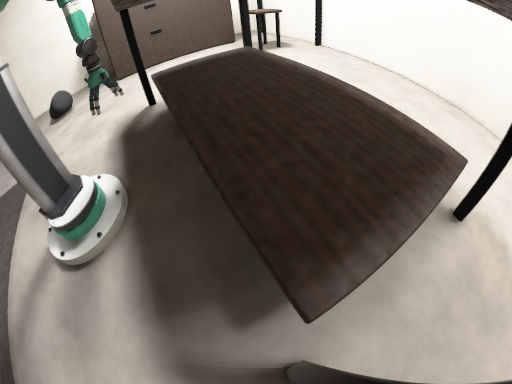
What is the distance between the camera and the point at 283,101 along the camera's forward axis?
2.570ft

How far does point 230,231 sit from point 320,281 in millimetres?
433

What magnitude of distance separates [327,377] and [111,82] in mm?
1052

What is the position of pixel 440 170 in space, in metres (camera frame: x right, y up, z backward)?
(0.545, 0.064, -0.504)

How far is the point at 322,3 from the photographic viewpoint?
190.7 cm

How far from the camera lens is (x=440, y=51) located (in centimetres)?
115.6

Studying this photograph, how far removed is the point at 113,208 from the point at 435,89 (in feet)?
8.10

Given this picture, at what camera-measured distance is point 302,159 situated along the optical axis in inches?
22.30

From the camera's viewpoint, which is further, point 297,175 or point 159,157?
point 159,157

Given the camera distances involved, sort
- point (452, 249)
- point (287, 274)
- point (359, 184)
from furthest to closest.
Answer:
1. point (452, 249)
2. point (359, 184)
3. point (287, 274)

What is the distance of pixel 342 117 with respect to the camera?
691 millimetres

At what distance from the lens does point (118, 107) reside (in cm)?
160.3

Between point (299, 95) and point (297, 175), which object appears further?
point (299, 95)

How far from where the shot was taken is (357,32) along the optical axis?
5.892ft

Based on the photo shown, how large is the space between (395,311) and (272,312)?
370mm

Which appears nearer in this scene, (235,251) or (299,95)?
(235,251)

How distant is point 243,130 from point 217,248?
15.14 inches

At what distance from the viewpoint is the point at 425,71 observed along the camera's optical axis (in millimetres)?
1397

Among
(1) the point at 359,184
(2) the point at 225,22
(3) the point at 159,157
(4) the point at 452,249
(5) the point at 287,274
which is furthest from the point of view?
(2) the point at 225,22

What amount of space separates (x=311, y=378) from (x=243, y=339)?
352mm

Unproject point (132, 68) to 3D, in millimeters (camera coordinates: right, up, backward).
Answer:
(-1543, 1543, -2214)

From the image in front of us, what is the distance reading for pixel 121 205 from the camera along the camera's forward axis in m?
0.81

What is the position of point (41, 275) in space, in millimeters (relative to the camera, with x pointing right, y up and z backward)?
(-969, -377, -631)
